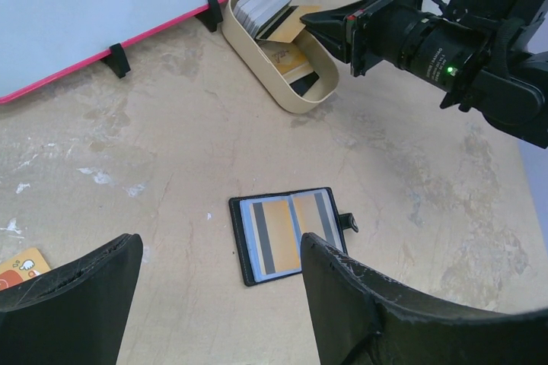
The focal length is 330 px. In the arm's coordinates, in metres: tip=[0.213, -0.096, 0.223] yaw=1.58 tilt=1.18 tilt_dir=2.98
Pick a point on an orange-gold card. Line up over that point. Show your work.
Orange-gold card: pixel (27, 265)
Going straight down, the gripper lands at: (150, 271)
Offset right in the picture ~ -0.111 m
Offset up in the picture ~ 0.001 m
Picture right, in the arm's axes = (cos(yaw), sin(yaw)) = (cos(1.58), sin(1.58)) = (-0.009, 1.000)
Picture up, in the arm's axes = (-sin(yaw), cos(yaw)) = (-1.000, -0.009)
Move = offset right * picture right + offset up * picture up = -0.111 * (-0.009, 1.000) + 0.001 * (-1.000, -0.009) = (0.000, -0.111) m
Goal = tip + move = (0.213, -0.096) + (0.000, -0.111) = (0.213, -0.207) m
Distance to move = sqrt(0.000**2 + (-0.111)**2) = 0.111 m
Lined up to begin with (within 0.02 m)? 0.111 >= 0.02, so no
